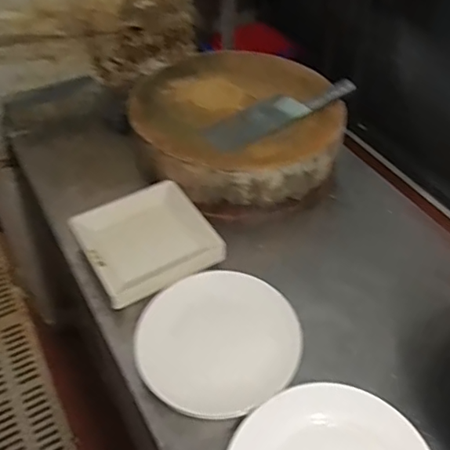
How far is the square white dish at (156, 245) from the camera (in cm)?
87.8
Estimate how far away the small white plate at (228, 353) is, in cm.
74.6
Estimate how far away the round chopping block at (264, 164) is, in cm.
108.9
